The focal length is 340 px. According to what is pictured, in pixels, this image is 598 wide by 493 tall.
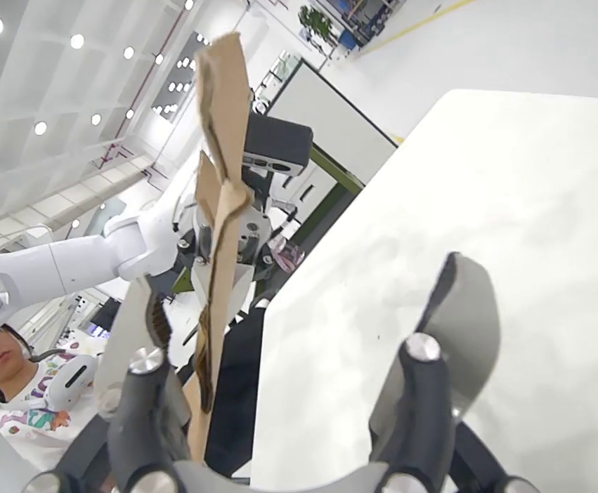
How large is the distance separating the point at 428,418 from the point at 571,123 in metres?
0.389

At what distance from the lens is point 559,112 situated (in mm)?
344

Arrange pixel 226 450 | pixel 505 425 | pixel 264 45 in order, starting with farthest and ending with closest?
pixel 264 45 > pixel 226 450 > pixel 505 425

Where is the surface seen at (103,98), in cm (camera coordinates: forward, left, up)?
(597.1, 349.6, 265.8)

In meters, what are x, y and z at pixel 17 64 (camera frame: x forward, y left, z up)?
(4.173, 3.634, 2.353)

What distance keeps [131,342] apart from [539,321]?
0.903 feet

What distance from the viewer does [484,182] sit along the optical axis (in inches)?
15.24

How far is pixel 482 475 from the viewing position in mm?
70

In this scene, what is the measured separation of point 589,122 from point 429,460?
0.382 m

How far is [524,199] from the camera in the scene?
0.321m

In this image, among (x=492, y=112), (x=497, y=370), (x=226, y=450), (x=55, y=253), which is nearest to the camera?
(x=497, y=370)

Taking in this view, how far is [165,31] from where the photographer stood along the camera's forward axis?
5.950m

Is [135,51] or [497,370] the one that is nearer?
[497,370]

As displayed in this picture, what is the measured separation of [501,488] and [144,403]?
8.1cm

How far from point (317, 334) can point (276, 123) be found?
1.164 ft

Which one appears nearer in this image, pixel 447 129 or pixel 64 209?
pixel 447 129

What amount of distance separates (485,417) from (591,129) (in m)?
0.276

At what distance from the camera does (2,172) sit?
4963mm

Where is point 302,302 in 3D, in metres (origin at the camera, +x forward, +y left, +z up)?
(0.635, -0.005, -0.104)

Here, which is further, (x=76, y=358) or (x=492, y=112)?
(x=76, y=358)

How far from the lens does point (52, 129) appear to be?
17.698ft

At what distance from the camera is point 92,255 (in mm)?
531

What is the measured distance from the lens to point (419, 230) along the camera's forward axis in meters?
0.447
